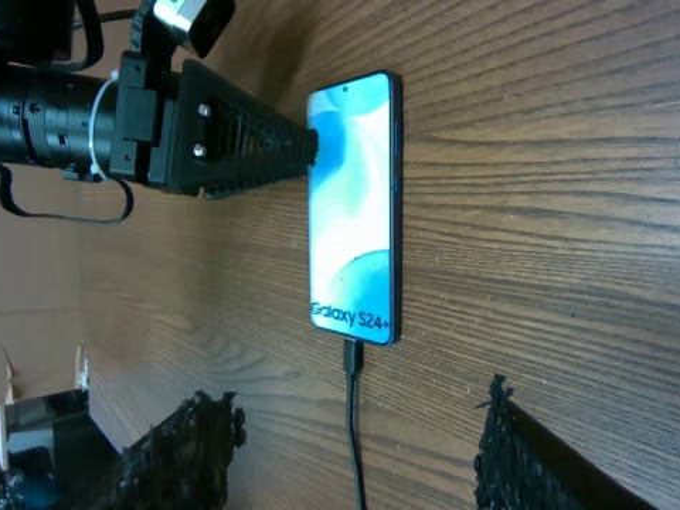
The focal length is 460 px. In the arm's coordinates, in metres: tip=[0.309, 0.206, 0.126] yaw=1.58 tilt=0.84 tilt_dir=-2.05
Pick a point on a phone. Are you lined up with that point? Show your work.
Phone: pixel (354, 106)
Where the gripper would land if lowered straight down: (592, 322)
Offset right in the image: about -0.135 m
Offset up in the image: about 0.109 m
Image right, in the arm's axes = (cos(yaw), sin(yaw)) = (cos(1.58), sin(1.58)) = (-0.009, 1.000)
Image up, in the arm's axes = (-sin(yaw), cos(yaw)) = (-1.000, -0.009)
Move = offset right * image right + offset up * image up = -0.135 * (-0.009, 1.000) + 0.109 * (-1.000, -0.009) = (-0.108, -0.136) m
New position = tip + move = (0.309, 0.206) + (-0.108, -0.136) = (0.201, 0.070) m
Length of the move = sqrt((-0.108)^2 + (-0.136)^2) = 0.174 m
Lined up (within 0.02 m)? 0.174 >= 0.02, so no
